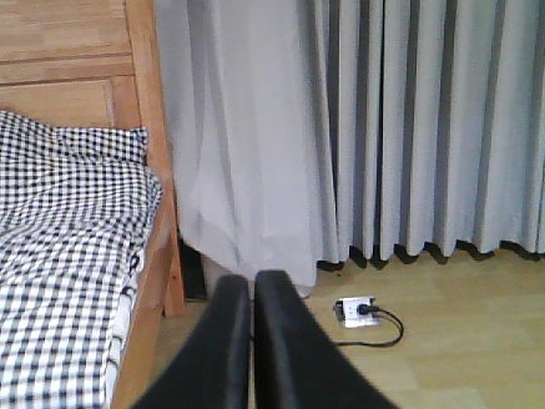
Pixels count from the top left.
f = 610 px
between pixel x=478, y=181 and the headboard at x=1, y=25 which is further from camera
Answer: Pixel x=478, y=181, by depth.
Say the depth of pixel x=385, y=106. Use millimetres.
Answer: It's about 1872 millimetres away.
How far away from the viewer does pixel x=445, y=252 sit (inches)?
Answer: That's 82.1 inches.
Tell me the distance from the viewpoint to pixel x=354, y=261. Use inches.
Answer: Approximately 84.7 inches.
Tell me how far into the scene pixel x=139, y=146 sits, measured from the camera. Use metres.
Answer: Approximately 1.626 metres.
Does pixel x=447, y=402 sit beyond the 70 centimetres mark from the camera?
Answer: yes
